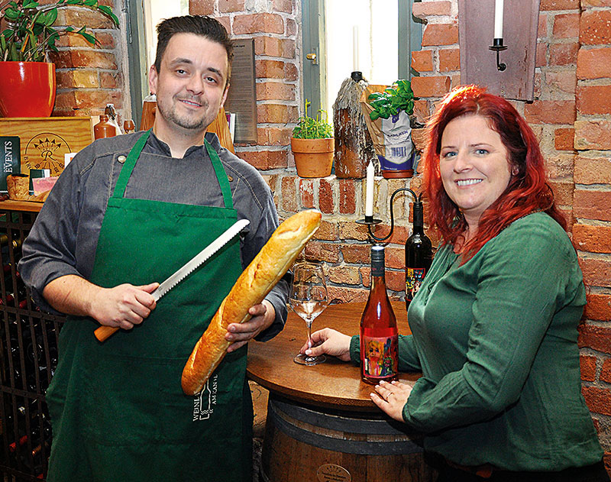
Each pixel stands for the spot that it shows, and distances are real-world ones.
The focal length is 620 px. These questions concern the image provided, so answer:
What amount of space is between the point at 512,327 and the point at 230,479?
38.0 inches

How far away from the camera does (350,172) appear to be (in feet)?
8.45

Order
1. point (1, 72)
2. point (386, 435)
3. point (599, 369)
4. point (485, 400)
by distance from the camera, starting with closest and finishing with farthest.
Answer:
point (485, 400), point (386, 435), point (599, 369), point (1, 72)

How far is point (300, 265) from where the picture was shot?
1743mm

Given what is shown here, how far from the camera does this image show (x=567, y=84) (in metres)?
2.10

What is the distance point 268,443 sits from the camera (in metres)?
1.73

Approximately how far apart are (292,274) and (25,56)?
70.1 inches

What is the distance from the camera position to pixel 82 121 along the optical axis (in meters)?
2.66

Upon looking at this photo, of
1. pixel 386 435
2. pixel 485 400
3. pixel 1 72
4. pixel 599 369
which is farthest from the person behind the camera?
pixel 1 72

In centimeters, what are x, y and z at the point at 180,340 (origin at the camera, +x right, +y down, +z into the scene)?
(-33, 26, 165)

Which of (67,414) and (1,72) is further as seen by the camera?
(1,72)

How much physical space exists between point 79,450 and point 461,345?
1.07 meters

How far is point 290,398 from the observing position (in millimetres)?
1650

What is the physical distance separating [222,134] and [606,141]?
4.74 ft

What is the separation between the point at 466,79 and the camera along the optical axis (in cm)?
216

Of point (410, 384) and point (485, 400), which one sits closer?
point (485, 400)

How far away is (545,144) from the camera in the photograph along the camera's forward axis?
2.14 m

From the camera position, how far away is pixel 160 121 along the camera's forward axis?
1717 mm

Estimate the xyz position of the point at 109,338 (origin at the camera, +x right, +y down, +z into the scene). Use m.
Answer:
(-0.52, 0.26, 1.65)

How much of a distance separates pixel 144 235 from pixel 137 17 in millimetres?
2087

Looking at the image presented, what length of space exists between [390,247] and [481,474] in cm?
122

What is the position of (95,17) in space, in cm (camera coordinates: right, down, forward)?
(-107, -114, 317)

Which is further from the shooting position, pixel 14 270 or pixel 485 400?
pixel 14 270
